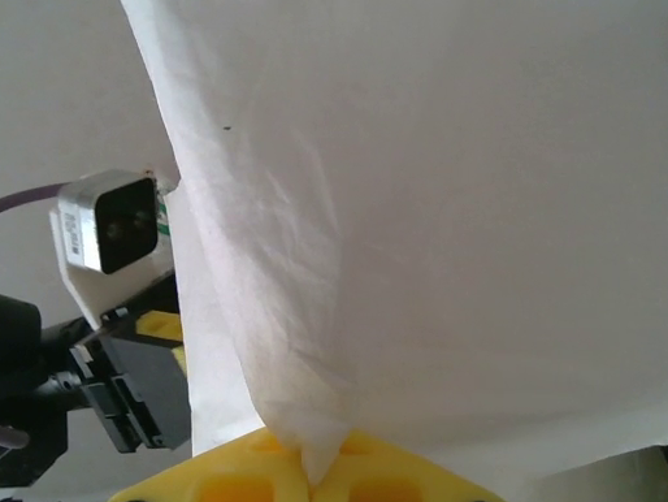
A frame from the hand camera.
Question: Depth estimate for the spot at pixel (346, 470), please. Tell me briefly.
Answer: Roughly 72mm.

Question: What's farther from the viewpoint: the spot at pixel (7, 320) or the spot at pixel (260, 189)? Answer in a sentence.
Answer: The spot at pixel (7, 320) is deeper.

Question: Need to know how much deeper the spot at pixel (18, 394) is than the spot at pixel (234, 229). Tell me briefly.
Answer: Approximately 194mm.

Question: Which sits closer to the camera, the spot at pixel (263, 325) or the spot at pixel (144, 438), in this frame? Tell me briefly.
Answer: the spot at pixel (263, 325)

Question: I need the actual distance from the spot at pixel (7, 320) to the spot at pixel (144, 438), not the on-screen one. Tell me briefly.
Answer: Roughly 103mm in a straight line.

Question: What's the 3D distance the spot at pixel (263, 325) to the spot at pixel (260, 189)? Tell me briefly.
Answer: approx 23mm

